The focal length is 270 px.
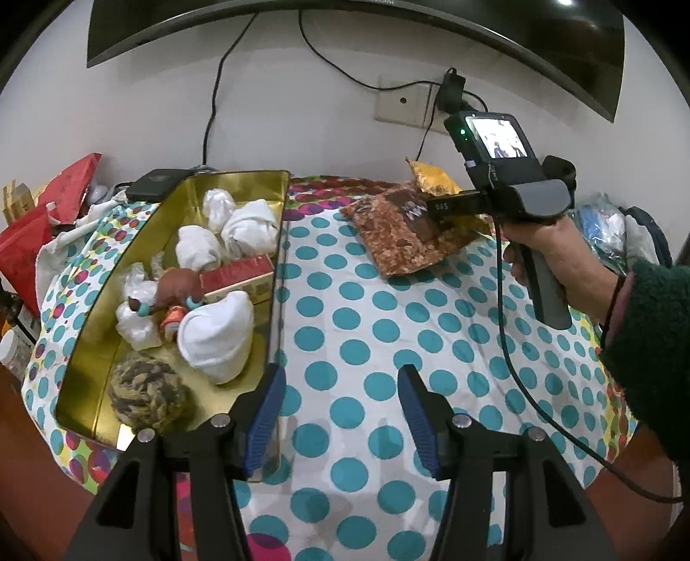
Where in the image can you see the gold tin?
(86, 345)

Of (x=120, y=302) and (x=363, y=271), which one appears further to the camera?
(x=363, y=271)

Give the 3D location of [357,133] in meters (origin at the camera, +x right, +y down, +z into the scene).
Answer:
(0.029, -0.281, 0.390)

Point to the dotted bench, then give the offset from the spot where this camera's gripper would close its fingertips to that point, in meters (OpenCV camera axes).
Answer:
(367, 345), offset (0.022, 0.004, 0.084)

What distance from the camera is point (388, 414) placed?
175 mm

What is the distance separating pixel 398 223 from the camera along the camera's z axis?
28.5 cm

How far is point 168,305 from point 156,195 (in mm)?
291

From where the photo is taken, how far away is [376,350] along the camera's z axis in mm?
211

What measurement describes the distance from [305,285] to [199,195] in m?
0.217

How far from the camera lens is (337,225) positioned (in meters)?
0.332

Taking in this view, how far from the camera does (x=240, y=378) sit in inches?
7.07

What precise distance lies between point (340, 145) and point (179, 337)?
0.401m

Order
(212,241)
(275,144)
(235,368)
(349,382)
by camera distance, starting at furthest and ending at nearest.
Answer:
(275,144) → (212,241) → (349,382) → (235,368)

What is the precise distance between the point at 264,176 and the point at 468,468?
1.192 feet

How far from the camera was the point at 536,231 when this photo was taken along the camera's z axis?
154 millimetres

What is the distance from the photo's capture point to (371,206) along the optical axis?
0.305 m

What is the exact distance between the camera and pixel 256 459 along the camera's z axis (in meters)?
0.068

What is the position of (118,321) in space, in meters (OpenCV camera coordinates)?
(-0.196, 0.021, 0.172)

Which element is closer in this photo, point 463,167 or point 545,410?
point 545,410
